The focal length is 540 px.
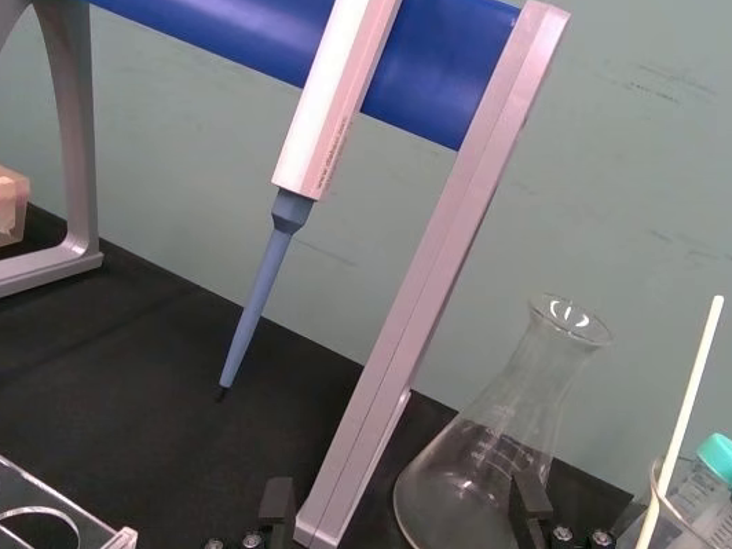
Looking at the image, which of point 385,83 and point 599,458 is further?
point 599,458

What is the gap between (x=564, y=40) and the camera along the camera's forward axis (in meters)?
0.566

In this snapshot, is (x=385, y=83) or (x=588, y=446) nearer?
(x=385, y=83)

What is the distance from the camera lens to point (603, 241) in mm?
601

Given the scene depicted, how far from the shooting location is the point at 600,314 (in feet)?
2.042

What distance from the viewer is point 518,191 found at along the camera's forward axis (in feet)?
2.027

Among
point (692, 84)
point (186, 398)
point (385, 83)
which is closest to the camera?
point (385, 83)

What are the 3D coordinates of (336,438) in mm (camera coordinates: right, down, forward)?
(-14, 80, 261)

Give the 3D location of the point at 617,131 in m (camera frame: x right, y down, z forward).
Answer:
(0.263, -0.149, 0.571)

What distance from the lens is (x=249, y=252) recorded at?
30.09 inches

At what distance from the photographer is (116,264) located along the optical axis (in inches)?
18.33

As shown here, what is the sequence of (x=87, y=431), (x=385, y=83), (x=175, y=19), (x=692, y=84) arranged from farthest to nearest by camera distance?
(x=692, y=84) → (x=87, y=431) → (x=175, y=19) → (x=385, y=83)

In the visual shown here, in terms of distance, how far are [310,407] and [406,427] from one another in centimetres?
7.2

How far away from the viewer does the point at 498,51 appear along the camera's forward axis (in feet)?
0.799

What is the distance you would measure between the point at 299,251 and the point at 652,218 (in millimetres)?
429

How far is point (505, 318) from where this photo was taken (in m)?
0.660

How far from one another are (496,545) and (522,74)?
0.226 meters

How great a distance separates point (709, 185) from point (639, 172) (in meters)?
0.068

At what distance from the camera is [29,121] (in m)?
0.831

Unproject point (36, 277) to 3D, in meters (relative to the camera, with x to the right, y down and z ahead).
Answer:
(-0.238, 0.002, 0.390)

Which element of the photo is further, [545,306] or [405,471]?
[405,471]

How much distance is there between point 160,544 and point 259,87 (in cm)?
57.7

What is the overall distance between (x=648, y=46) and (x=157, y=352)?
0.537 metres
